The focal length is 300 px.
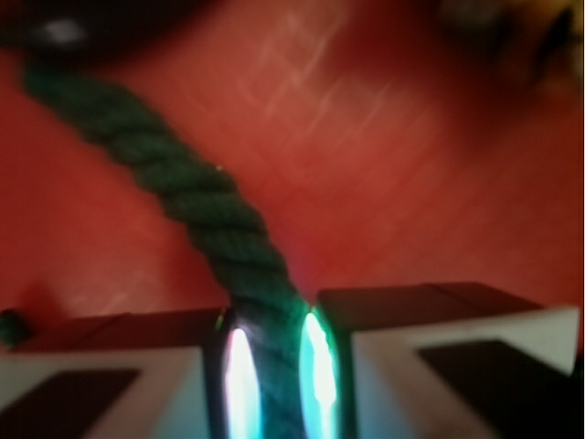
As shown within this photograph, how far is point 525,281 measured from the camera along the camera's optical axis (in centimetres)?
7.9

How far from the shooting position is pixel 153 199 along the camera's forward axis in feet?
0.226

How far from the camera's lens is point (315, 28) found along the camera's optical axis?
0.206ft

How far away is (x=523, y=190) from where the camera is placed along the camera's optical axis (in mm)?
74

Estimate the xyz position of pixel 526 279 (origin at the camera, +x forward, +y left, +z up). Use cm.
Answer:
(7.9, -7.0, -1.6)

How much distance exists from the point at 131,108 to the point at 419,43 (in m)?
0.065

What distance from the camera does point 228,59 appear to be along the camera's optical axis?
0.207 ft

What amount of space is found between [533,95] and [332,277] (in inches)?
2.68

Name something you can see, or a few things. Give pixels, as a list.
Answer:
- rope (196, 196)

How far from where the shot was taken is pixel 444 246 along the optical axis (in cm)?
7.6

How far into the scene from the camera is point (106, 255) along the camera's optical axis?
7.1cm

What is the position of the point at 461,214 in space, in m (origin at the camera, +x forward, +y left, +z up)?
(0.074, -0.046, 0.002)

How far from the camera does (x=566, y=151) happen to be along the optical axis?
0.072 m

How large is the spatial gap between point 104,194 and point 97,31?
34mm
